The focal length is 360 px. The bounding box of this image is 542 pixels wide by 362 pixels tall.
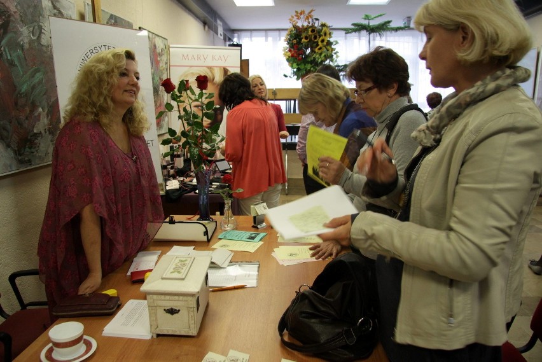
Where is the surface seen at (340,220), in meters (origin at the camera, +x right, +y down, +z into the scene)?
(0.17, 0.10, 0.92)

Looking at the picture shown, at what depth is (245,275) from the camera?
1.53m

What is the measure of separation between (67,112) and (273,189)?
1949 millimetres

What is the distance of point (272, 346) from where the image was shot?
3.60 ft

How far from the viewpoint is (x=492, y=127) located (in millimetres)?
701

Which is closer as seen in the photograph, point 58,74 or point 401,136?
point 401,136

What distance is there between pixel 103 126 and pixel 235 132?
4.68ft

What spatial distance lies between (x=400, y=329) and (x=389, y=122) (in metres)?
0.88

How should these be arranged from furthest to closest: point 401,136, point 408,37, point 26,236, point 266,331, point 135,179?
point 408,37, point 26,236, point 135,179, point 401,136, point 266,331

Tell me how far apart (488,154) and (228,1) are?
6640 millimetres

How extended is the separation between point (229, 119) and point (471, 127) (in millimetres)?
2408

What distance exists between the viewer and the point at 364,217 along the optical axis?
2.81ft

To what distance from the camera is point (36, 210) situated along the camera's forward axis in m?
2.12

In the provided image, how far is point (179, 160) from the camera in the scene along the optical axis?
3.69m

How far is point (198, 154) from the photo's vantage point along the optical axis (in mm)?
2088

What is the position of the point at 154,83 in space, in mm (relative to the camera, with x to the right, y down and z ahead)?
(-1222, -1019, 3787)

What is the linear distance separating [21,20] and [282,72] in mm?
7635

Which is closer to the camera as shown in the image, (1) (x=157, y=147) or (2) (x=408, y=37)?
(1) (x=157, y=147)

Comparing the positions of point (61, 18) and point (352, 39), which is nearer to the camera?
point (61, 18)

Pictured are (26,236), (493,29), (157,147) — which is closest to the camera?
(493,29)

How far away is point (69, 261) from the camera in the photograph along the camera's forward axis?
1546 millimetres

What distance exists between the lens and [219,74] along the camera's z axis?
172 inches

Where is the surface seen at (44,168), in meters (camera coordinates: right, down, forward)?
(-1.37, -0.07, 2.19)
